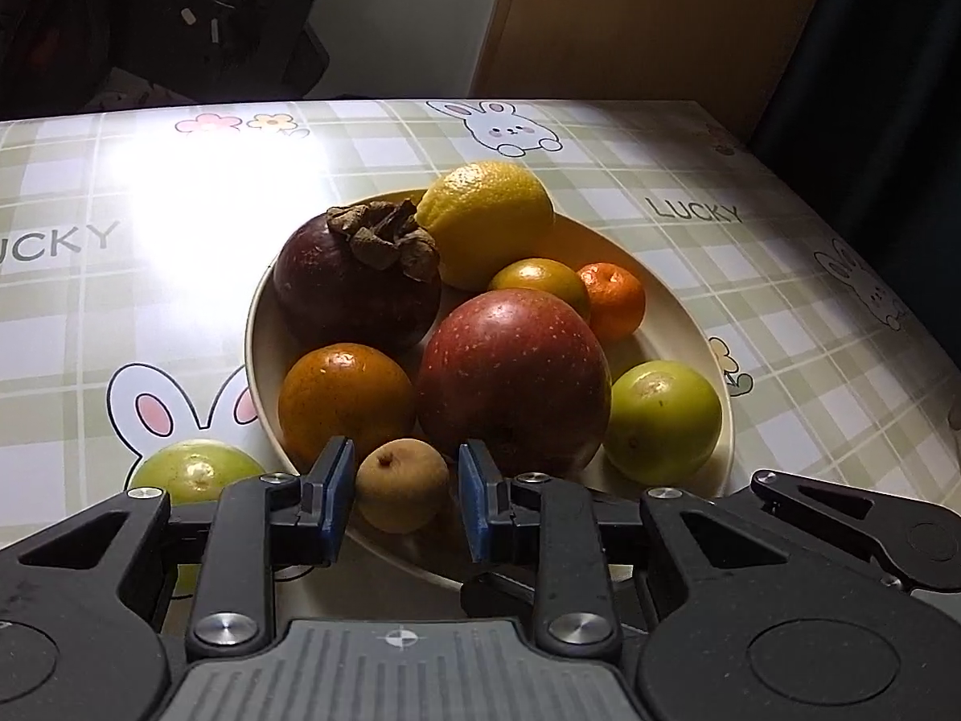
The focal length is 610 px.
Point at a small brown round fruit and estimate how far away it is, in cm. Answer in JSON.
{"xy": [404, 479], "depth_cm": 14.0}
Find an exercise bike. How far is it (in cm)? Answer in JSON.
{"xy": [51, 18], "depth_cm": 85.5}
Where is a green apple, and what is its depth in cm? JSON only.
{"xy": [667, 414], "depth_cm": 19.3}
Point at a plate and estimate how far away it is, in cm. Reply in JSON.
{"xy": [435, 555], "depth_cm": 17.0}
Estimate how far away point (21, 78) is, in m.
0.934
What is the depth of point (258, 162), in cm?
32.6
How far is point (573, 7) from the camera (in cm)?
52.3
